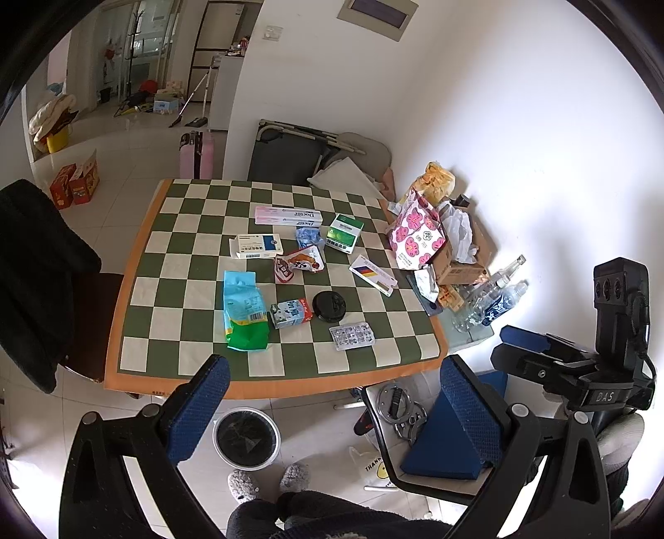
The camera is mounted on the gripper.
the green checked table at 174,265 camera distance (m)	0.55
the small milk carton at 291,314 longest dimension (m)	0.10
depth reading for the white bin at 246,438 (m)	0.91
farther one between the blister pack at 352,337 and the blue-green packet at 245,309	blister pack
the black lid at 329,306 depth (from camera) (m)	0.63
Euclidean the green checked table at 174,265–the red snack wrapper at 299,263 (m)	0.33
